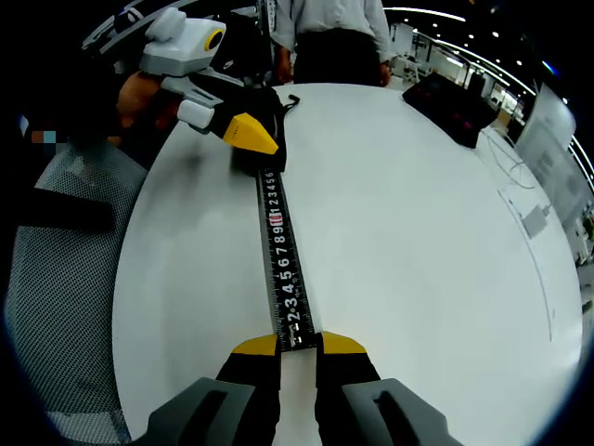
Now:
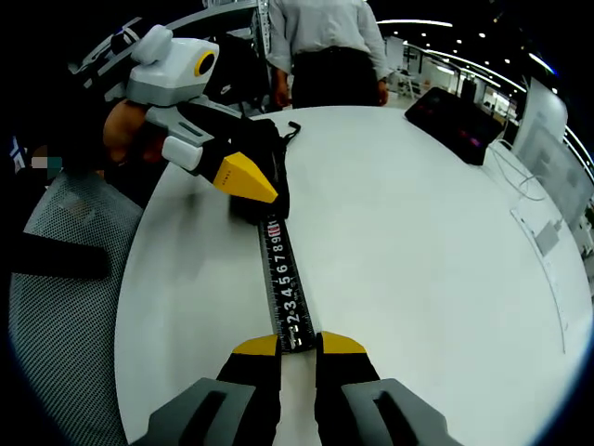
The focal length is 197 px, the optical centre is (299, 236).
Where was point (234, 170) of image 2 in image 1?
[241, 126]
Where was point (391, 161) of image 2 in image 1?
[383, 133]
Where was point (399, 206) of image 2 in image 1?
[387, 170]
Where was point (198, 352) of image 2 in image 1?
[194, 289]
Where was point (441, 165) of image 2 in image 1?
[432, 142]
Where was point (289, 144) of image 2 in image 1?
[287, 113]
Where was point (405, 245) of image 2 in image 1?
[389, 202]
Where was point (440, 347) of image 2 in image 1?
[421, 295]
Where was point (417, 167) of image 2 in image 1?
[408, 141]
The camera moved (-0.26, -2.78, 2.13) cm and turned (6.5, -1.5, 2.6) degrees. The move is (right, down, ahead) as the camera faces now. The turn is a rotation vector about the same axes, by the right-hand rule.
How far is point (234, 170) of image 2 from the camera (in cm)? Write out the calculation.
In image 1: (241, 126)
Lens distortion: too large to triangulate
Depth by eye ~ 14.1 cm
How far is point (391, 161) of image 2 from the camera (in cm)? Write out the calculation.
In image 1: (383, 133)
Lens distortion: too large to triangulate
Depth by eye ~ 26.0 cm
